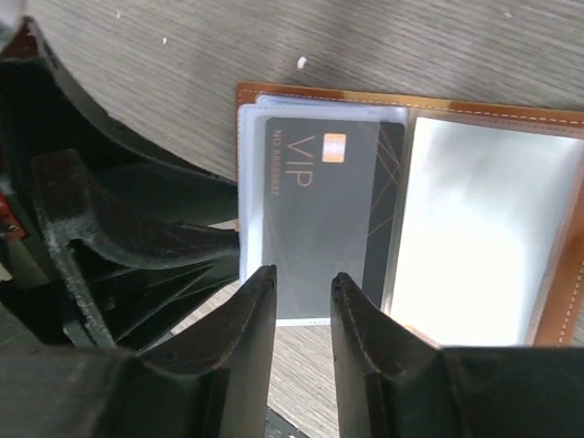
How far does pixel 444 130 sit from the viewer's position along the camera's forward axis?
15.9cm

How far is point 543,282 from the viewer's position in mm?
153

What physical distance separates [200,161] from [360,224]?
10.1cm

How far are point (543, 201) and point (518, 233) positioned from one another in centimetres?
1.4

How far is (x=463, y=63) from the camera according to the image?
0.155 metres

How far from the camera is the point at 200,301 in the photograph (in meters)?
0.187

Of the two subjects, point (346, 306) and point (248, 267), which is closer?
point (346, 306)

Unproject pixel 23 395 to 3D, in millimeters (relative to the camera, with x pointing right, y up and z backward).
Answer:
(-20, -13, -33)

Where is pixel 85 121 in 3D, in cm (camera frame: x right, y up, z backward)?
(-6.2, 2.9, -13.3)

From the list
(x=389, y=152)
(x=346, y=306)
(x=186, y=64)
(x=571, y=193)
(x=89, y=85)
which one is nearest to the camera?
(x=346, y=306)

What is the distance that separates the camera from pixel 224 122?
0.714 ft

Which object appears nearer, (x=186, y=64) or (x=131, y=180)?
(x=131, y=180)

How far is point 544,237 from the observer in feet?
0.489

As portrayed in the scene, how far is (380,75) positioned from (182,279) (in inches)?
4.38

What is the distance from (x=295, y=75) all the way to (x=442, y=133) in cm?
7.0

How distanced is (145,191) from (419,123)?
10.8cm

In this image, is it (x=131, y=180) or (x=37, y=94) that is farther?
(x=131, y=180)

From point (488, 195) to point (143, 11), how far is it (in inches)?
7.46

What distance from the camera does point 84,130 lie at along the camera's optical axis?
0.135 m

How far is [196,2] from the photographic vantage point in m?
0.207

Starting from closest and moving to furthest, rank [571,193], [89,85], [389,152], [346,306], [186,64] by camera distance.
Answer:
1. [346,306]
2. [571,193]
3. [389,152]
4. [186,64]
5. [89,85]

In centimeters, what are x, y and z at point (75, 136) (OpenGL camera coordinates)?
(-6.6, 2.5, -13.5)

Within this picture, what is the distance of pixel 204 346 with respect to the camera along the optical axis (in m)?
0.081
